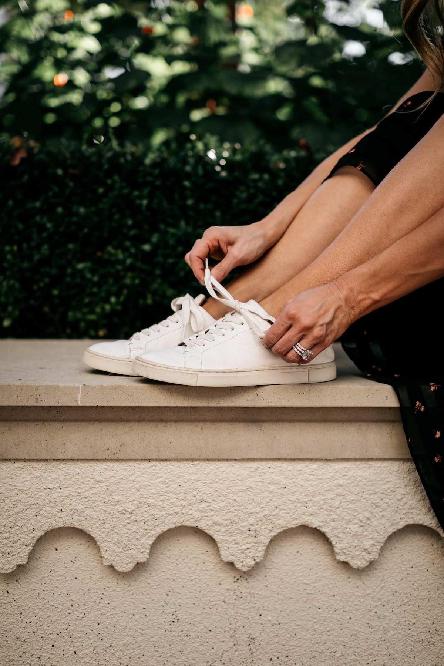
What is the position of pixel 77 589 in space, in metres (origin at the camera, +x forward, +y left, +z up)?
(1.20, 0.36, -0.64)

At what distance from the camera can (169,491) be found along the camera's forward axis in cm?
121

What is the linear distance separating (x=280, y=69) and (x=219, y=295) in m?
1.95

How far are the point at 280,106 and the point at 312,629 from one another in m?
2.58

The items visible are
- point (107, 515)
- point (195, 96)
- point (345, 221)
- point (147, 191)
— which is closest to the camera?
point (107, 515)

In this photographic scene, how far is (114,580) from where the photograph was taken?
1.21 m

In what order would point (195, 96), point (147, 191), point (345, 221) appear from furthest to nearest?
point (195, 96) > point (147, 191) > point (345, 221)

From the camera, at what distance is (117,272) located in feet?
7.17

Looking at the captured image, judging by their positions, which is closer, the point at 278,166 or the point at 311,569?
the point at 311,569

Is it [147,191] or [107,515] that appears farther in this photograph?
[147,191]

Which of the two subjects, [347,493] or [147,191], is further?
[147,191]

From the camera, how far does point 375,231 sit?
46.6 inches

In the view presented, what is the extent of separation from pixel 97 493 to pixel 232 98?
2584 millimetres

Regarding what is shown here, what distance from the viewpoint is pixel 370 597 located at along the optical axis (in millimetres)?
1235

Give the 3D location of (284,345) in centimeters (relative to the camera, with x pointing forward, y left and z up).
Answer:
(110, -15, -3)

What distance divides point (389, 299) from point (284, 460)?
488 millimetres

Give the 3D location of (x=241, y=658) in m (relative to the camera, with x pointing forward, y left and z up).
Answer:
(1.21, -0.05, -0.83)

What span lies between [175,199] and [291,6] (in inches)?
67.8

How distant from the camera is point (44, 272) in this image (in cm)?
216

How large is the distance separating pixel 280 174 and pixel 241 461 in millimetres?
1483

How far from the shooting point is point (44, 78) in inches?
120

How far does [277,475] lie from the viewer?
123 cm

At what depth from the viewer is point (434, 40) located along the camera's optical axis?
136 centimetres
